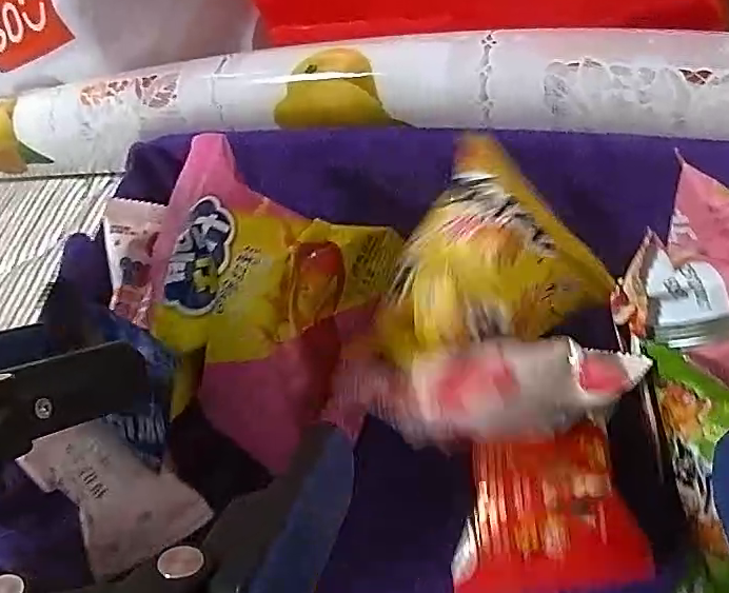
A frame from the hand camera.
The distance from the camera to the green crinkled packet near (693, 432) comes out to 0.15 m.
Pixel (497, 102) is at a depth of 0.23 m.
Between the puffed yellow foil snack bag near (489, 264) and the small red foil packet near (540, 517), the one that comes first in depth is the small red foil packet.
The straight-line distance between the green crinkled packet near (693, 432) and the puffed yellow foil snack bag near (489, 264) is 0.08 m.
